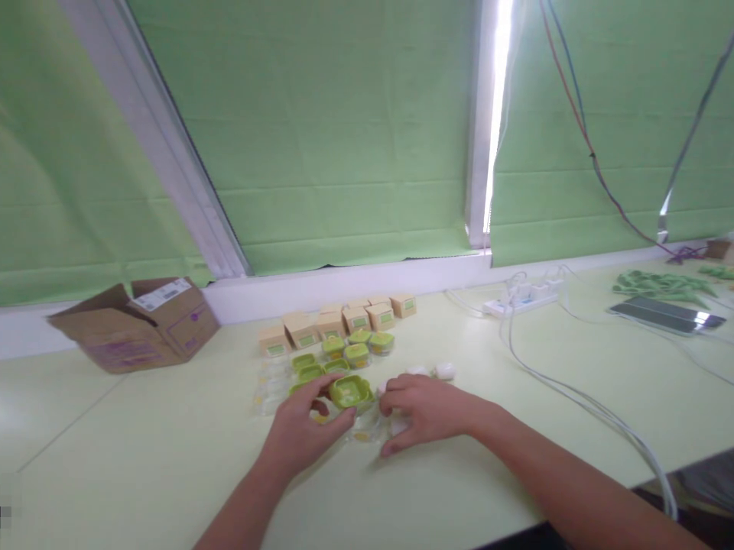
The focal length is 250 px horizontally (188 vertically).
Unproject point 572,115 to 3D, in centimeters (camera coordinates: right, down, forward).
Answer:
(55.0, -56.7, 60.5)

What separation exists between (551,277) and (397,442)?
0.611 metres

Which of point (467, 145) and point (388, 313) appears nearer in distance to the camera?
point (388, 313)

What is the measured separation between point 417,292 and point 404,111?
646 mm

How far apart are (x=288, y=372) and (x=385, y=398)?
9.49 inches

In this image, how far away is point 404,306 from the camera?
641 millimetres

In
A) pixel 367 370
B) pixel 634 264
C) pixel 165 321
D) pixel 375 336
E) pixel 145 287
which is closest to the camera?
pixel 367 370

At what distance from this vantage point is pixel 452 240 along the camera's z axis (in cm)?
82.3

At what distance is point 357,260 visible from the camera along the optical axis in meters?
0.785

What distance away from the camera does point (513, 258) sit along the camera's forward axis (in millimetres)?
767

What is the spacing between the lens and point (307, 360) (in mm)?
514

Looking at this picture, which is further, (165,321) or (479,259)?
(479,259)

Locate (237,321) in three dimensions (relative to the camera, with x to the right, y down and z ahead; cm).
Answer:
(-35.2, 17.0, 74.3)

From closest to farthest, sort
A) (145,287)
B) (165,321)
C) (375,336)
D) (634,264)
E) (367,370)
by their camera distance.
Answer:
(367,370), (375,336), (165,321), (145,287), (634,264)

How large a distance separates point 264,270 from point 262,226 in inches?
6.83

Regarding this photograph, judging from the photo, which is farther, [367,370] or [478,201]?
[478,201]

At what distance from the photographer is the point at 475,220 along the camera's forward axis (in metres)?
0.784

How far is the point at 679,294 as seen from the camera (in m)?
0.563

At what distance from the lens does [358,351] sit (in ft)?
1.564

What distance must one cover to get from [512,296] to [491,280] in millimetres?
194

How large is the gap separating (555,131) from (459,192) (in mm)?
310

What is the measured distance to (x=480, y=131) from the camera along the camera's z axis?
65.7 cm

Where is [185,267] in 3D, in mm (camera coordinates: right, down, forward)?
(-516, -29, 804)
